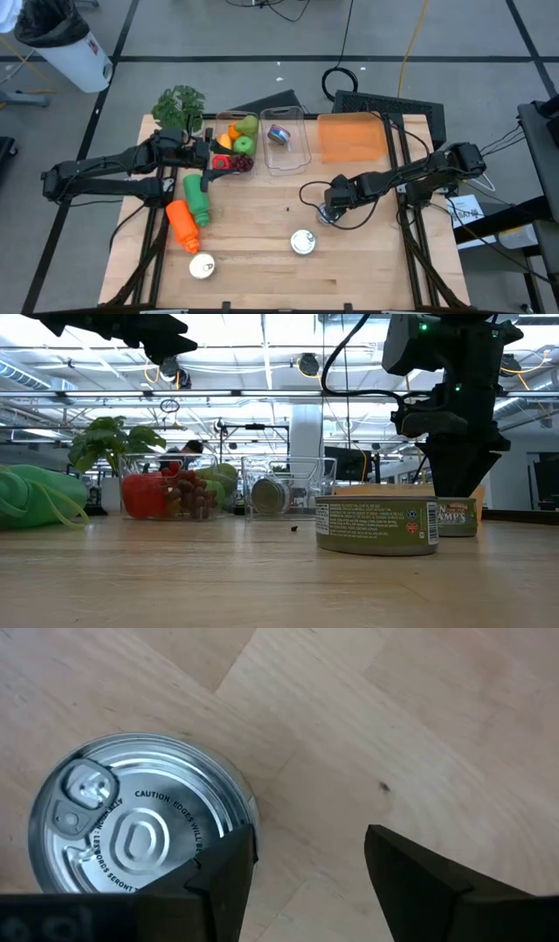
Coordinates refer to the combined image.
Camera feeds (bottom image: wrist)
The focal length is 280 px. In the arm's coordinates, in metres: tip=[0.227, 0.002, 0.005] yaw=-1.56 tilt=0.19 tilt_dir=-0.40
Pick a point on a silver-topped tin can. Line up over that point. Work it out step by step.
Silver-topped tin can: pixel (131, 837)
Spot straight below the gripper: (303, 825)
Gap right in the image ~ -0.070 m
Gap up in the image ~ -0.003 m
Image right, in the arm's axes = (cos(yaw), sin(yaw)) = (cos(-1.56), sin(-1.56)) = (0.011, -1.000)
Image up, in the arm's axes = (-sin(yaw), cos(yaw)) = (1.000, 0.011)
Move = gap right * image right + gap up * image up = -0.070 * (0.011, -1.000) + (-0.003) * (1.000, 0.011) = (-0.004, 0.070) m
Goal = tip + move = (0.227, 0.002) + (-0.004, 0.070) = (0.223, 0.072) m
Length of the move = sqrt((-0.004)**2 + 0.070**2) = 0.070 m
Lined up already (within 0.02 m)? 0.070 >= 0.02, so no
